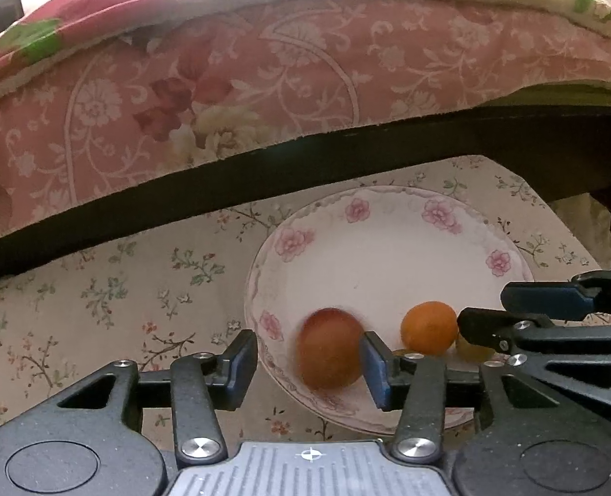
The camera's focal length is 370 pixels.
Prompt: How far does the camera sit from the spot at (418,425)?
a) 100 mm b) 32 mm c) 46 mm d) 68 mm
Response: d)

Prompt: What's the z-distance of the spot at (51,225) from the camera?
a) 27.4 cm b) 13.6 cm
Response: a)

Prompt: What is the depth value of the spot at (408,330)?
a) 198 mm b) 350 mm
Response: a)

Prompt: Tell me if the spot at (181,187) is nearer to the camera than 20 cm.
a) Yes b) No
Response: b)

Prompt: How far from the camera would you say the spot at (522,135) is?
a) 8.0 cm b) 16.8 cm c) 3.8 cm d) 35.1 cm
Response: d)

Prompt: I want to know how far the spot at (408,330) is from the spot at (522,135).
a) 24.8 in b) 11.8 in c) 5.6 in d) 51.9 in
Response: b)

